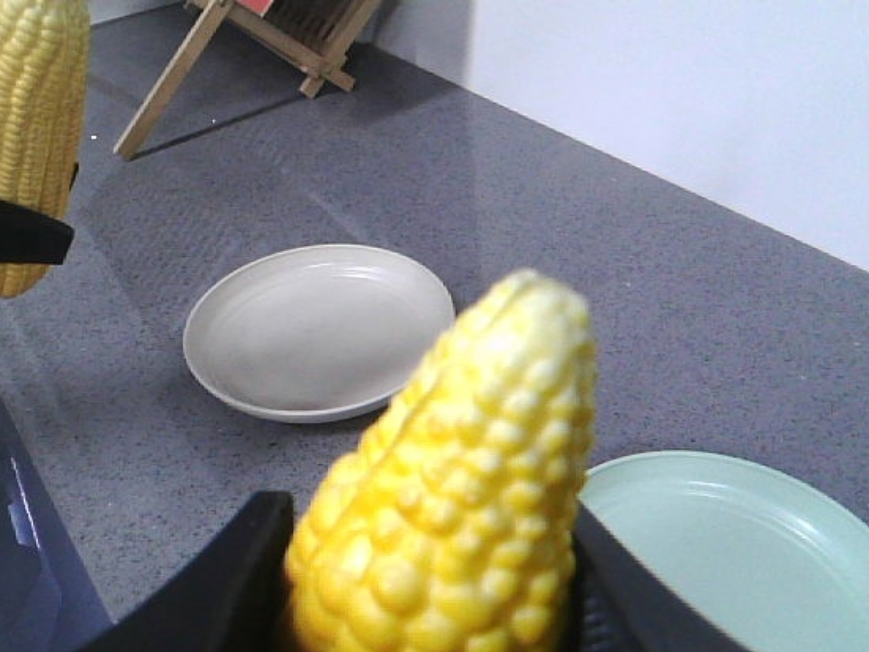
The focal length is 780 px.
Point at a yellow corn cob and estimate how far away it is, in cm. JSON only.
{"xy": [429, 561], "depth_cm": 8.2}
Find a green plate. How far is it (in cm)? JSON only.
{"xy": [767, 556], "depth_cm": 43.1}
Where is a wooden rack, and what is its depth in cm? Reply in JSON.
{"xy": [314, 54], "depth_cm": 94.0}
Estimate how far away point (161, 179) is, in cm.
84.2
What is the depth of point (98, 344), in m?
0.64
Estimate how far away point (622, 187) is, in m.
0.77
